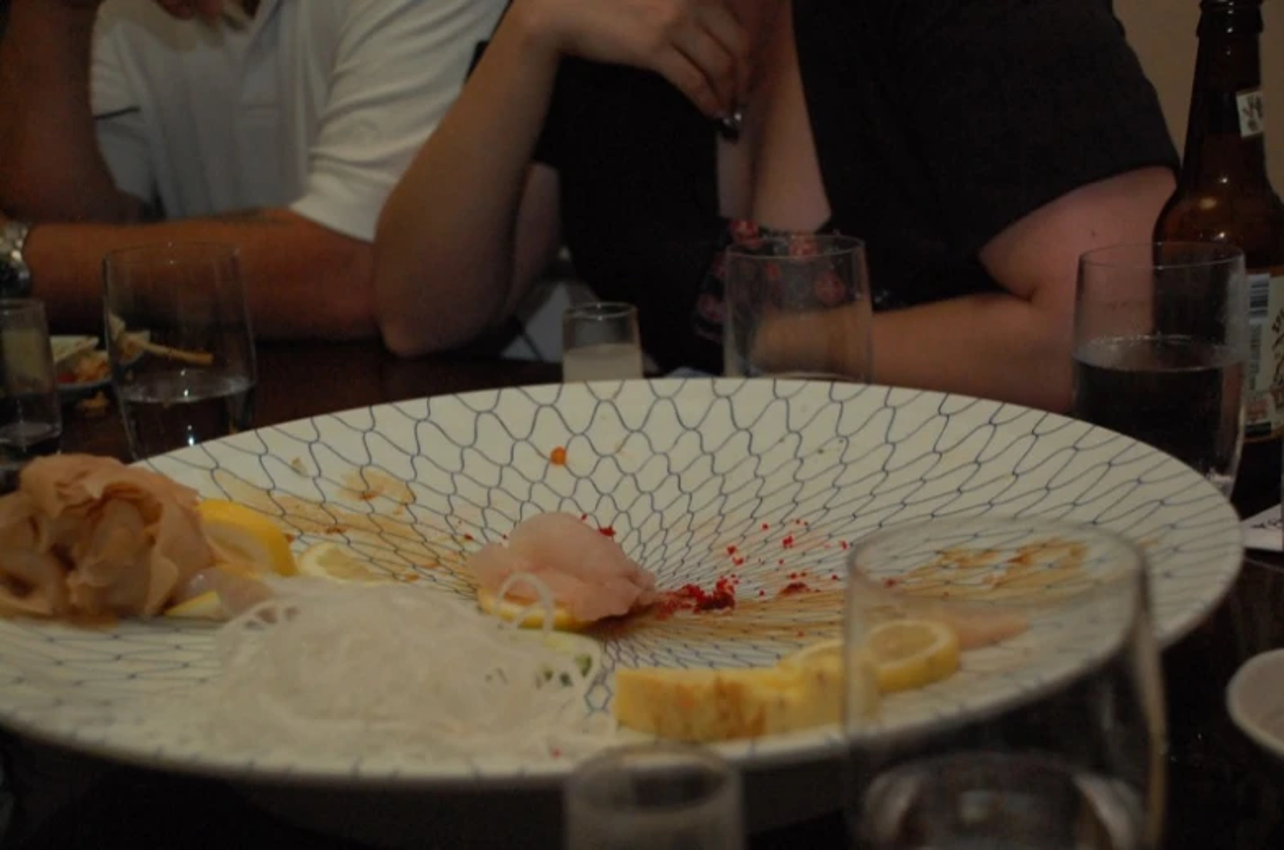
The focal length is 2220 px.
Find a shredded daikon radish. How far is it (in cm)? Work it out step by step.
Location: (393, 680)
Endpoints: (187, 693), (612, 726)
Apparent span = sqrt((612 - 187)^2 + (726 - 693)^2) = 426 px
Physical span: about 13.4 cm
Distance from the camera = focal length * physical span / apparent span = 2220 * 13.4 / 426 = 69.8 cm
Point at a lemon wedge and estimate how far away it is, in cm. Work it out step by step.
Location: (530, 613)
Endpoints: (478, 602), (586, 625)
Apparent span = sqrt((586 - 478)^2 + (625 - 602)^2) = 110 px
Physical span: about 4.0 cm
Distance from the camera = focal length * physical span / apparent span = 2220 * 4.0 / 110 = 80.7 cm
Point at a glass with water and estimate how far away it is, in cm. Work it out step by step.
Location: (179, 344)
Endpoints: (169, 244), (188, 445)
Apparent span = sqrt((188 - 169)^2 + (445 - 244)^2) = 202 px
Physical span: about 9.5 cm
Distance from the camera = focal length * physical span / apparent span = 2220 * 9.5 / 202 = 104.4 cm
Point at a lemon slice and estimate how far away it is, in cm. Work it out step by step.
Location: (893, 654)
Endpoints: (781, 659), (959, 651)
Apparent span = sqrt((959 - 781)^2 + (659 - 651)^2) = 178 px
Physical span: about 4.7 cm
Distance from the camera = focal length * physical span / apparent span = 2220 * 4.7 / 178 = 58.6 cm
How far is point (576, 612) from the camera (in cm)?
80.0
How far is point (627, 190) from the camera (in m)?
1.475
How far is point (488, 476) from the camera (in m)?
0.958
